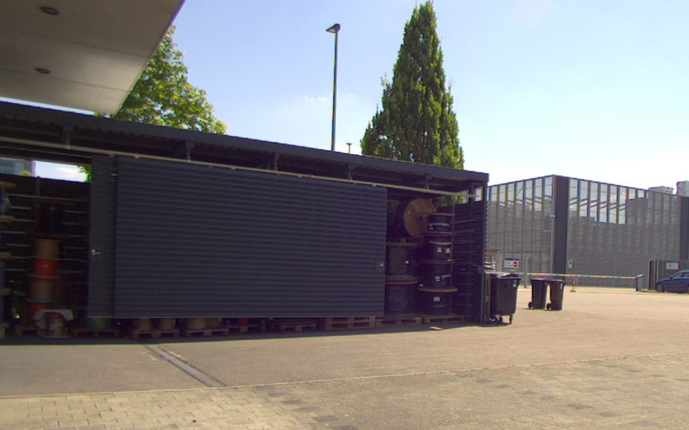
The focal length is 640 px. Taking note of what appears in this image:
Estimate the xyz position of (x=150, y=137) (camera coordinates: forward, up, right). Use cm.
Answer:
(1323, 140, -366)

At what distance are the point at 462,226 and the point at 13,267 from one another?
1002 centimetres

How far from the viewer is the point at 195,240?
12.5m

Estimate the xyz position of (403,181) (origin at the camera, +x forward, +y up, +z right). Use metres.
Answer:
(16.63, 0.83, 1.54)

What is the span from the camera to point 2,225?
47.7 ft

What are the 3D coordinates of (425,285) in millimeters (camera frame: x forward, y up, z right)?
(15181, -1620, 1951)

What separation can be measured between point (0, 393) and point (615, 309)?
638 inches

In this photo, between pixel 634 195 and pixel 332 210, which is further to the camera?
pixel 634 195

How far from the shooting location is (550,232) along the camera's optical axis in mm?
52424

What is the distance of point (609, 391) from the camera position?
6.44 m

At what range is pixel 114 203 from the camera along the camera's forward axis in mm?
11965

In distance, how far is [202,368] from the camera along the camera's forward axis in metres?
8.03

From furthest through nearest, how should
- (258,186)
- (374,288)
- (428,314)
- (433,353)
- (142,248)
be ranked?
(428,314) > (374,288) > (258,186) > (142,248) > (433,353)

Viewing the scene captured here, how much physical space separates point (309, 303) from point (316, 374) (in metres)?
5.78

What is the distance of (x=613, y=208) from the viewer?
5592 cm

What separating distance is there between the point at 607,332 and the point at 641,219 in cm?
5045

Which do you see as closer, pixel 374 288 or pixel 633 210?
pixel 374 288

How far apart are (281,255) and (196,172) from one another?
220cm

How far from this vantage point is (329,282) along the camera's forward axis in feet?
44.5

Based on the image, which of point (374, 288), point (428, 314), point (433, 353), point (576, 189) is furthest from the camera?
point (576, 189)

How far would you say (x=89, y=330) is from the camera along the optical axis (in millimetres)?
12333

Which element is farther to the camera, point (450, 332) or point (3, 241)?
point (3, 241)

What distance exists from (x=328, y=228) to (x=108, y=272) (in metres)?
4.20
